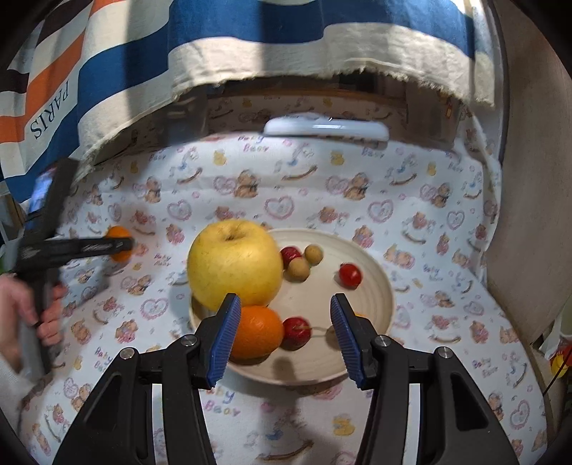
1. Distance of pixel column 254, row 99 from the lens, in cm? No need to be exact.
Looks like 31 cm.
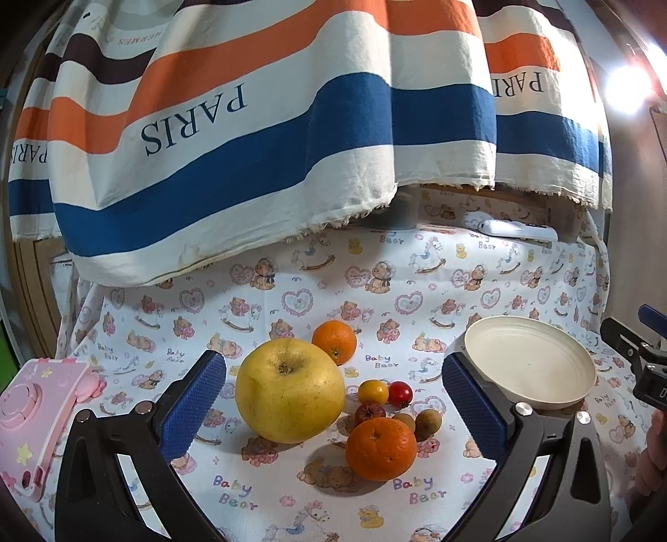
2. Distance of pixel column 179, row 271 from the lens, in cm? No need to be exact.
Looks like 22 cm.
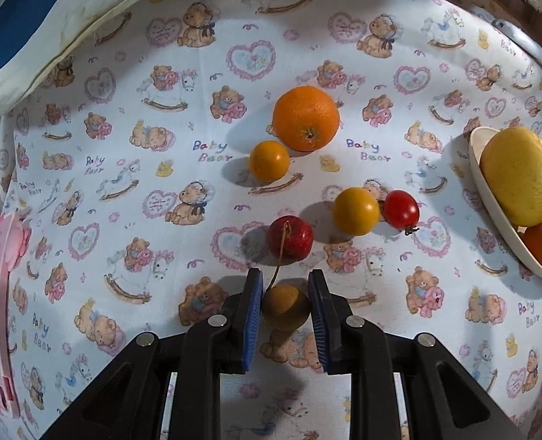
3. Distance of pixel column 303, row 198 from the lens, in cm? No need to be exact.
Looks like 16 cm.
